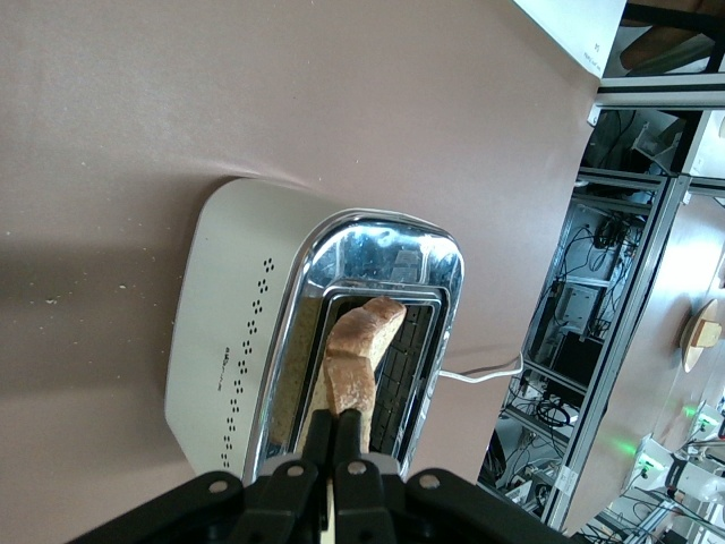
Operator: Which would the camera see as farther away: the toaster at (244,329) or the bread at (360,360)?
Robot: The toaster
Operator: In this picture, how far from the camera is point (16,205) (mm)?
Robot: Approximately 290mm
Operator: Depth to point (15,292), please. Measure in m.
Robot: Approximately 0.303m
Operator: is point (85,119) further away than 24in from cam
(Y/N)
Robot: N
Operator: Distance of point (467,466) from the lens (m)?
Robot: Approximately 0.816m
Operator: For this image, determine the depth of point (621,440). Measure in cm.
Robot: Approximately 152.5cm
